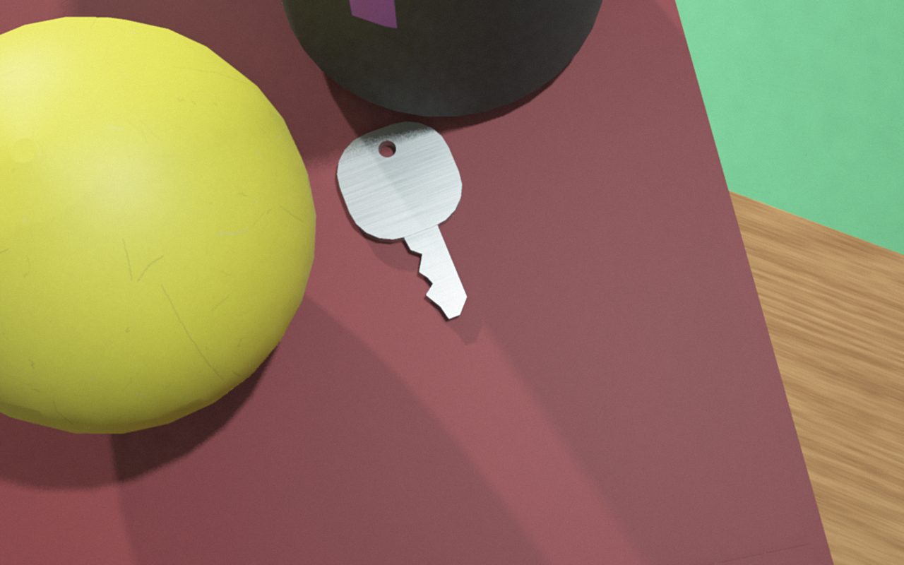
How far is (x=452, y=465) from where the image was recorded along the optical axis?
20.2 cm

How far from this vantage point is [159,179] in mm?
145

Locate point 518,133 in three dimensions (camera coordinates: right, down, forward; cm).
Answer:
(1.5, -3.3, 22.0)

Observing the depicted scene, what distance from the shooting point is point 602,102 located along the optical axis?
0.22 m

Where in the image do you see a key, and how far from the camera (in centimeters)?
(407, 199), 21.3 centimeters

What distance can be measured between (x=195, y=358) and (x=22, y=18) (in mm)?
118

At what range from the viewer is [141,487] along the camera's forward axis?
0.20 metres

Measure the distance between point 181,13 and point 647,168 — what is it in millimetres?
112

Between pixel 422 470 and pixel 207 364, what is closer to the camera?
pixel 207 364

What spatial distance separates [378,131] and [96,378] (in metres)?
0.09

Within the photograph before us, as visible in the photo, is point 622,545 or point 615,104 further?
point 615,104

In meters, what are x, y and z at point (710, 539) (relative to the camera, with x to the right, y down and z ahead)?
(0.052, 0.052, 0.198)

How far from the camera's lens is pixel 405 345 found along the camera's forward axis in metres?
0.21

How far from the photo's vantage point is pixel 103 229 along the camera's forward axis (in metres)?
0.14

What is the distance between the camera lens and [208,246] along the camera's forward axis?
0.15 metres

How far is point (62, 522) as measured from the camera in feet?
0.65

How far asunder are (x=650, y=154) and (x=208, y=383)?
11.1 cm

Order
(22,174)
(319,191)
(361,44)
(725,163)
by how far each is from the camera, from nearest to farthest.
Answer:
(22,174) < (361,44) < (319,191) < (725,163)
